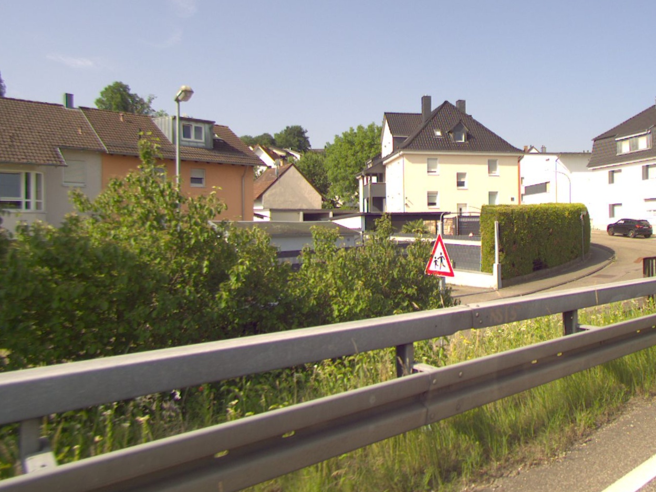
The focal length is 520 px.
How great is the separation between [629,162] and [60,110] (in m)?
46.4

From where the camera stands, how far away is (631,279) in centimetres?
512

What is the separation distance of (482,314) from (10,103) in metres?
25.5

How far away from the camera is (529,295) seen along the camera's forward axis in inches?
799

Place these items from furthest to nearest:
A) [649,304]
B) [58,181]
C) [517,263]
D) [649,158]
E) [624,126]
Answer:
[624,126] → [649,158] → [58,181] → [517,263] → [649,304]

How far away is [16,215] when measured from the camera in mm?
4300

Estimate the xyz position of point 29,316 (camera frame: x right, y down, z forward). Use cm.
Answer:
(-225, 51, 430)

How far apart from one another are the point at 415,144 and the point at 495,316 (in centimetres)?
2760

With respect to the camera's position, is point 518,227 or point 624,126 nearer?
point 518,227

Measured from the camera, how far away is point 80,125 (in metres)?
27.7

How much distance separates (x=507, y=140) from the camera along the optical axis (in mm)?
43795

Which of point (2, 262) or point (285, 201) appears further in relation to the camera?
point (285, 201)

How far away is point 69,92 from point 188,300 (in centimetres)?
2950

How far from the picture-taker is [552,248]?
82.3ft

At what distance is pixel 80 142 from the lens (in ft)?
87.1

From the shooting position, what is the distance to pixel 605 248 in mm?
31248

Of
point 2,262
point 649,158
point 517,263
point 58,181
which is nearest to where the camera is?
point 2,262

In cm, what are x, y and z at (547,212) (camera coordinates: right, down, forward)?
(1088, -156, 2480)

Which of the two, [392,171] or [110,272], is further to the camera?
[392,171]

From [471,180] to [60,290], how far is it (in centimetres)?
4188

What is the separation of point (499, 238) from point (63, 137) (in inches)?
833

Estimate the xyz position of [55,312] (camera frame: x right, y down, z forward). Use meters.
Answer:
(-2.28, 0.54, 4.74)

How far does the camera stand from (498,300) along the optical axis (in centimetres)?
1973
